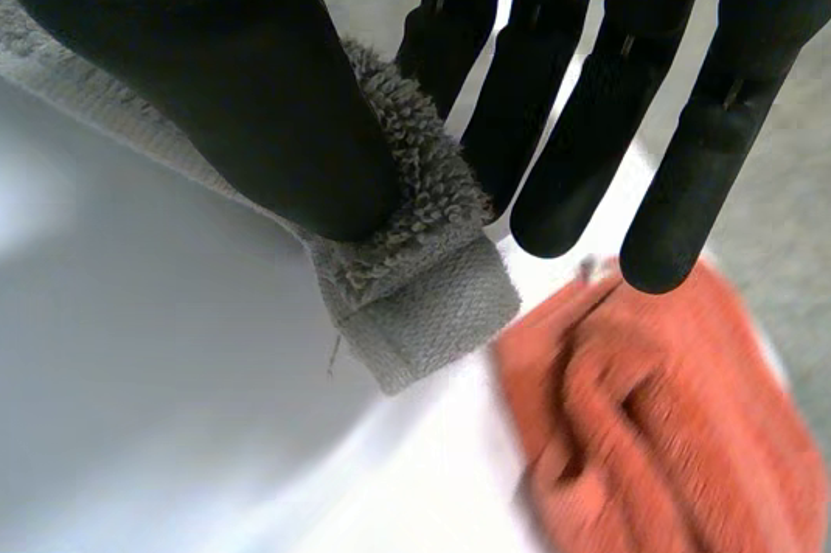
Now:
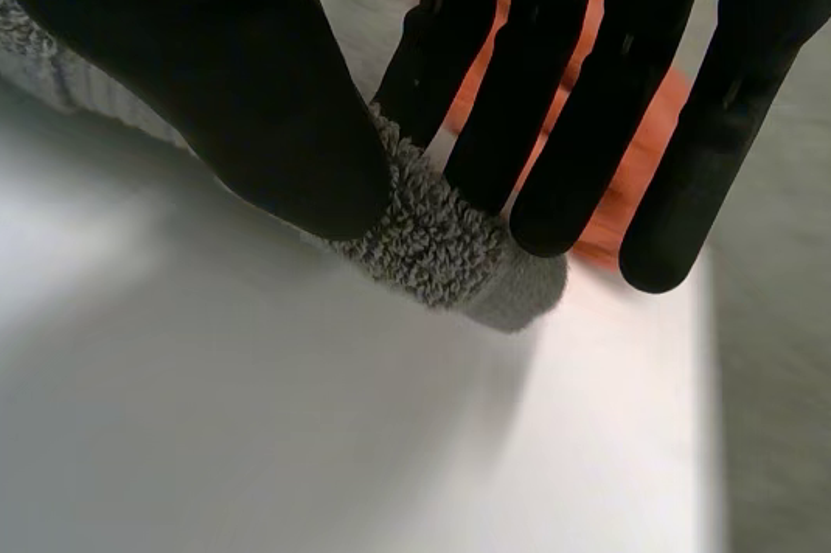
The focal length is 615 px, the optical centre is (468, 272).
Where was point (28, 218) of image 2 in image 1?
out of view
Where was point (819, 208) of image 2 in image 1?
out of view
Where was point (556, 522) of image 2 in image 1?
out of view
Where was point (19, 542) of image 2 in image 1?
out of view
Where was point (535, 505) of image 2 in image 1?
out of view
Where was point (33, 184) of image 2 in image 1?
out of view
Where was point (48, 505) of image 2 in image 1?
out of view
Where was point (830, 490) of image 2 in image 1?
out of view
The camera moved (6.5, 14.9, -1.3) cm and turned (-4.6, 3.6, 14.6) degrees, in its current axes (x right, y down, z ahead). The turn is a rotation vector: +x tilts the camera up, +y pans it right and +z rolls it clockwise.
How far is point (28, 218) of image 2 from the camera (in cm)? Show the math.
Match in image 1: out of view, so can't triangulate
Depth by eye ≈ 13.7 cm
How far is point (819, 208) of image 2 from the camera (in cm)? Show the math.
Match in image 1: out of view, so can't triangulate
Depth by eye ≈ 65.2 cm
